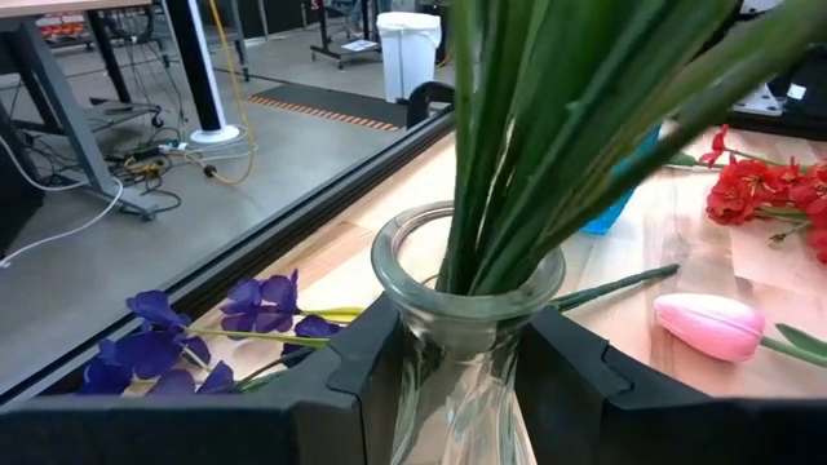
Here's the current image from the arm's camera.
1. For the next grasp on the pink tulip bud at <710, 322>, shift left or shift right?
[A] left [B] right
[B]
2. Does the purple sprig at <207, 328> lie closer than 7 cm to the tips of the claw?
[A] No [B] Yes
[A]
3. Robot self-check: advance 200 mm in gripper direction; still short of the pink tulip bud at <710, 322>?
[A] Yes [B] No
[B]
